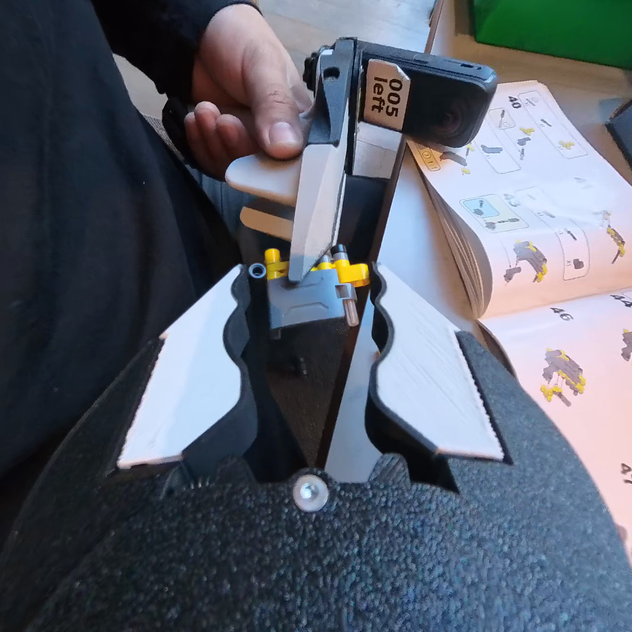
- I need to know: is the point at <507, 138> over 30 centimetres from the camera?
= No.
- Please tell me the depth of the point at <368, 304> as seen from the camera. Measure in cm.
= 19.0
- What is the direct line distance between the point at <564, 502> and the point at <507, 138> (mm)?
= 250
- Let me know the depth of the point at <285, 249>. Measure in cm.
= 23.2
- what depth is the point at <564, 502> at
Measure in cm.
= 5.7
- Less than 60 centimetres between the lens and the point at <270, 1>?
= No.
